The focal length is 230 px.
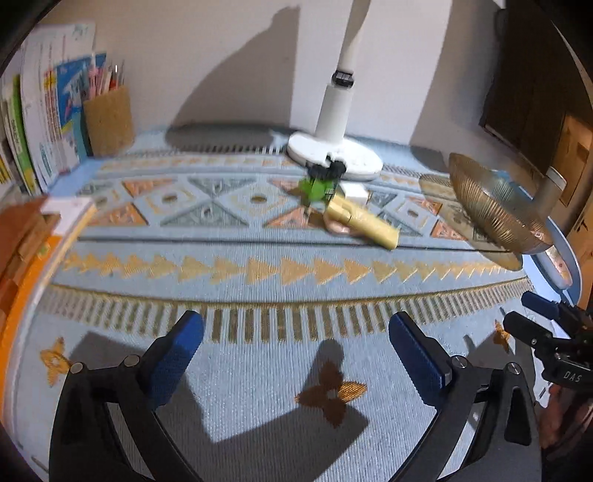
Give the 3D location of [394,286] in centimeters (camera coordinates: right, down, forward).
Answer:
(8.8, 3.3, 18.2)

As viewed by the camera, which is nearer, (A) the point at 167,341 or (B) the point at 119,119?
(A) the point at 167,341

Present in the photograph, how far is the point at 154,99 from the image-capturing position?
0.31 meters

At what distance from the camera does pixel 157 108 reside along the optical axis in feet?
1.06

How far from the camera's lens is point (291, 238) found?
0.20 metres

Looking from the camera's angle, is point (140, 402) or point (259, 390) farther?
point (259, 390)

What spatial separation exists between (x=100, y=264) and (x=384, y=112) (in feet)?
1.69

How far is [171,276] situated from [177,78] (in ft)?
1.24

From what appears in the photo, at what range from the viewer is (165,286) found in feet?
0.48

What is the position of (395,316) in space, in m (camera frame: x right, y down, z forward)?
(0.051, 0.034, 0.103)

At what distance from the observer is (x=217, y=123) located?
0.38 metres

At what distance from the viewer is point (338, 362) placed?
0.13 metres

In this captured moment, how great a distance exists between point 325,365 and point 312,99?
419 mm

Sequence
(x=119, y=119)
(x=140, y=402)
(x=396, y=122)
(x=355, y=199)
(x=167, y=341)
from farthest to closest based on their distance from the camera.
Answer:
1. (x=396, y=122)
2. (x=119, y=119)
3. (x=355, y=199)
4. (x=167, y=341)
5. (x=140, y=402)

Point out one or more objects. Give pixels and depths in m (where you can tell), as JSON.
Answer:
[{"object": "cork pencil cup", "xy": [109, 119]}, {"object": "ribbed amber glass bowl", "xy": [497, 205]}, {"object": "light blue patterned mat", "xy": [260, 278], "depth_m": 0.168}]

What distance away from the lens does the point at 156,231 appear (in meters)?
0.18

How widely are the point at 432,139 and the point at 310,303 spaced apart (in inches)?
19.68

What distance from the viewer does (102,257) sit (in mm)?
150
